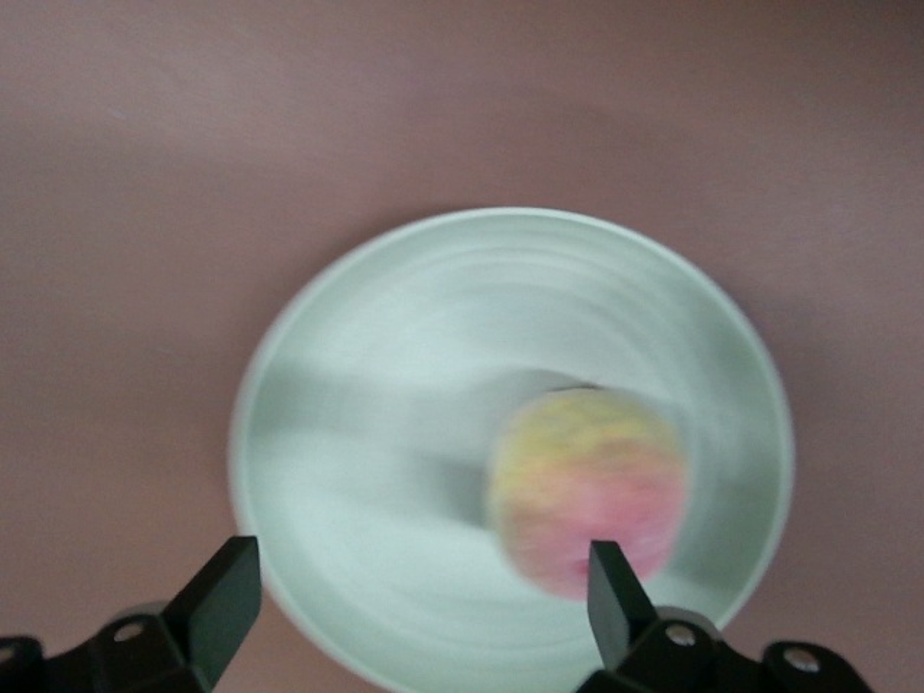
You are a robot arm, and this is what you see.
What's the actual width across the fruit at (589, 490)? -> Approximately 7.9cm.
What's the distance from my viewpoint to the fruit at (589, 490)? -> Its depth is about 21.5cm.
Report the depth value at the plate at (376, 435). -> Approximately 24.3cm.
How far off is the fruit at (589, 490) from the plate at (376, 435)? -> roughly 9.3cm
